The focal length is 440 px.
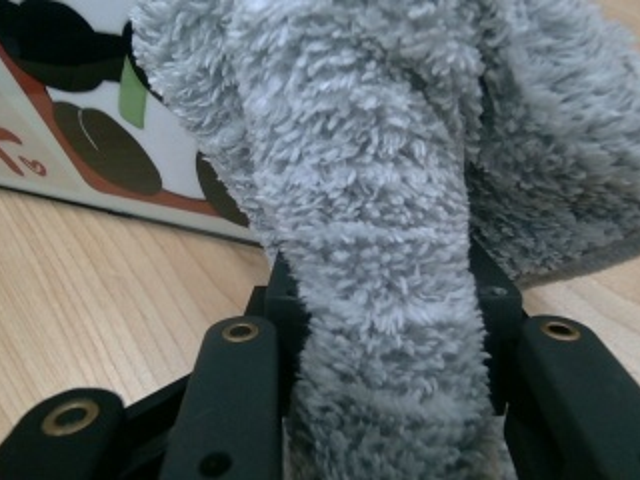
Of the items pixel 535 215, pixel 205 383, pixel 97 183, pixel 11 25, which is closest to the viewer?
pixel 205 383

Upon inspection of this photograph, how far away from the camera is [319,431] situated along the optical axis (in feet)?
0.239

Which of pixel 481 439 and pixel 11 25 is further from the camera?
pixel 11 25

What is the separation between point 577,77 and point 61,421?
9.1 centimetres

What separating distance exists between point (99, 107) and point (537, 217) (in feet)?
0.425

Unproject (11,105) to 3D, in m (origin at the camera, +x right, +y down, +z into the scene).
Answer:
(-0.109, -0.048, 0.157)

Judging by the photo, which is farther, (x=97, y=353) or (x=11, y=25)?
(x=97, y=353)

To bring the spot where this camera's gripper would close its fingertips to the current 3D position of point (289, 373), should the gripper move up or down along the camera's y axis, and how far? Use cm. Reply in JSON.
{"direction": "down", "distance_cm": 1.8}

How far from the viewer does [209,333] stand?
74 mm

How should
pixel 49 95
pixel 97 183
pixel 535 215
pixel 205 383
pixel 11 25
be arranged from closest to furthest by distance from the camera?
pixel 205 383 → pixel 535 215 → pixel 11 25 → pixel 49 95 → pixel 97 183

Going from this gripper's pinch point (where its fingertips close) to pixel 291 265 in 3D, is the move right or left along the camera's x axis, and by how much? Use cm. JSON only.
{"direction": "left", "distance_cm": 1.9}

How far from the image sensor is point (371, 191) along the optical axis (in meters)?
0.068

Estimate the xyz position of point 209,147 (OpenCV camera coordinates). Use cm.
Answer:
(-2.2, -1.8, 8.7)

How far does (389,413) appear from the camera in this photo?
0.069m

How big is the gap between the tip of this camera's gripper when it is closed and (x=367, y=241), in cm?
4.4

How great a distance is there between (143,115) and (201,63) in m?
0.063

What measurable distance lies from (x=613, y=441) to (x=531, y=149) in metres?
0.046

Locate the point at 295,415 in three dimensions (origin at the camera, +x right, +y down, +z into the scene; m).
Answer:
(-0.004, 0.031, 0.076)

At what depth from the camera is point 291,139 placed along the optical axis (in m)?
0.070

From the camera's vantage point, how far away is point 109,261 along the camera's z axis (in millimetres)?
194

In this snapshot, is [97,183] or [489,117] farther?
[97,183]

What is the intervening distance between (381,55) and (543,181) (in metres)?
0.037

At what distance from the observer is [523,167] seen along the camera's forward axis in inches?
3.00

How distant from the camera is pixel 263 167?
74 mm

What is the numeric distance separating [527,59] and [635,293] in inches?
4.21

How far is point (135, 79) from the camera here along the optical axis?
0.399 feet

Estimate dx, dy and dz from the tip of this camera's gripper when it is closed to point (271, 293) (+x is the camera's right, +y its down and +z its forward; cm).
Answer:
(-2.3, 0.3, -3.3)
